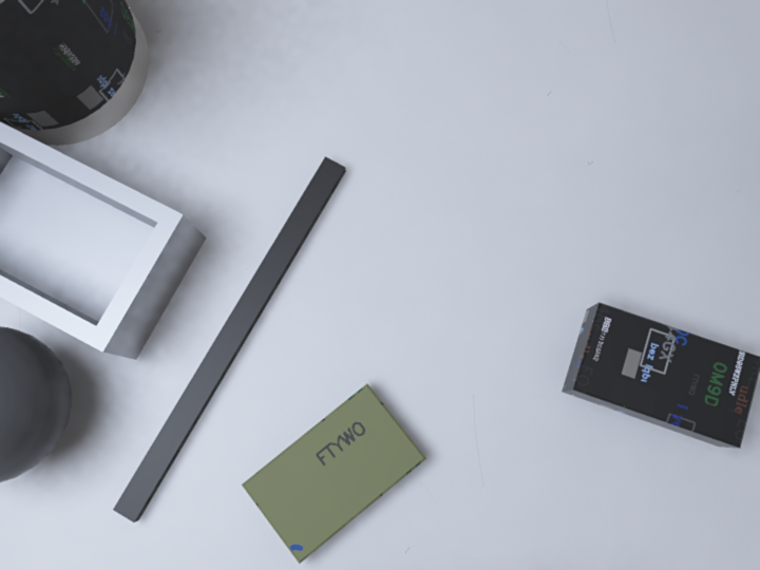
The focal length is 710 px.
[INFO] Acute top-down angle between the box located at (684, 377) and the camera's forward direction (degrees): 66
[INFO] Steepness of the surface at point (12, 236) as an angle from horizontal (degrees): 0
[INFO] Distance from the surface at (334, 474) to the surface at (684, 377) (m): 0.123
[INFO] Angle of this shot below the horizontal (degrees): 79
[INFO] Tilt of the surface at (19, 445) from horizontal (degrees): 63
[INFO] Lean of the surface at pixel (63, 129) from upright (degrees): 1
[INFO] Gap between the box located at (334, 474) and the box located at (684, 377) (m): 0.054
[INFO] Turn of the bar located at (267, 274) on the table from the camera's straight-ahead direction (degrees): 34
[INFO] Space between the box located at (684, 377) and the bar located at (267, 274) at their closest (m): 0.104
